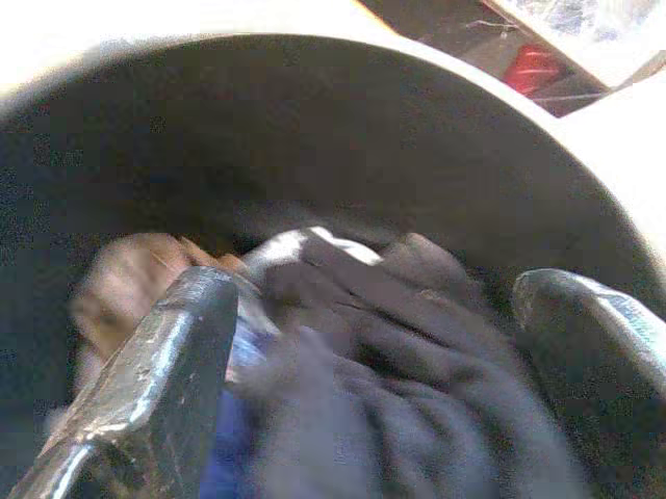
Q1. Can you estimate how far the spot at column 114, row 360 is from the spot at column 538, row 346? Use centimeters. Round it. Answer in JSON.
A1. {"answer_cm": 8}

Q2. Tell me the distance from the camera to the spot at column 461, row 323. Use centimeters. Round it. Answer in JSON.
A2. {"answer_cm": 26}

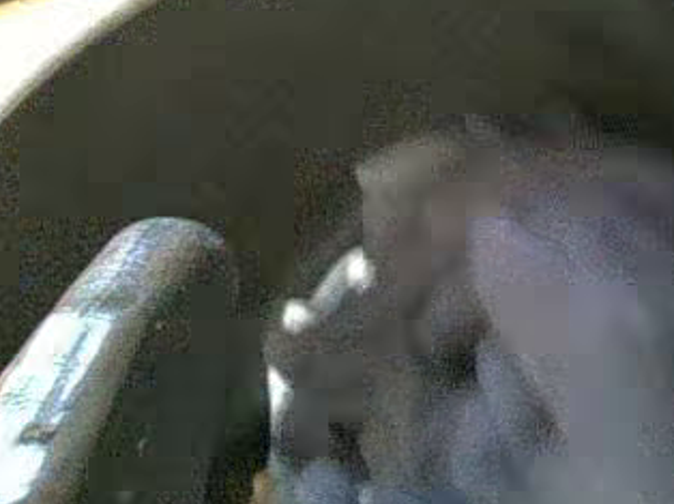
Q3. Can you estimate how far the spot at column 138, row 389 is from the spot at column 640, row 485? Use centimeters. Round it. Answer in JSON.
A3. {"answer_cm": 12}

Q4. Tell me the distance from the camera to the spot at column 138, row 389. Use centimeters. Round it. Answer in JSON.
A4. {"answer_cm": 7}

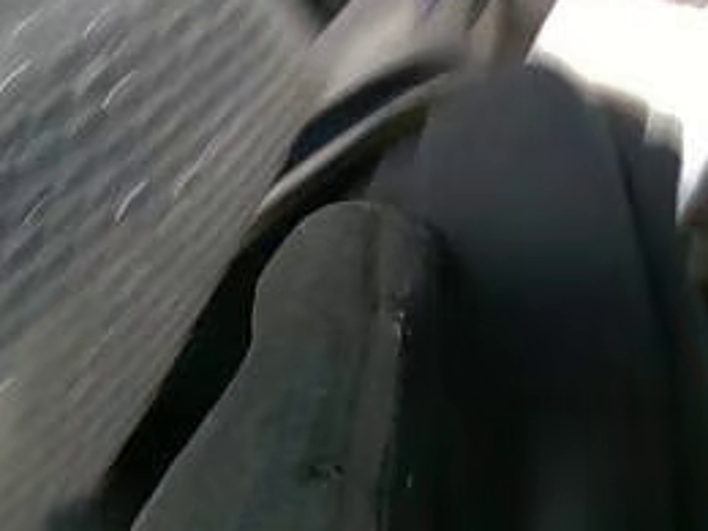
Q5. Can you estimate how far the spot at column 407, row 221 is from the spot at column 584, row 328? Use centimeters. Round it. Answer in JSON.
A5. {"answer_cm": 2}

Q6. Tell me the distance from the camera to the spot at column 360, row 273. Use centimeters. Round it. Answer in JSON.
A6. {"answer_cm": 8}

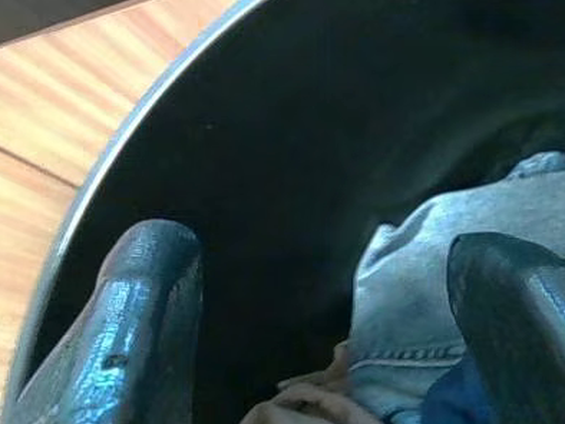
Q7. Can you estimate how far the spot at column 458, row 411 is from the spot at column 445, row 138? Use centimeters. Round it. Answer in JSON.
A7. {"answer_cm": 13}

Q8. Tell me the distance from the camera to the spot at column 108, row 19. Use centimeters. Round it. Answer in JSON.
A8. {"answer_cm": 68}

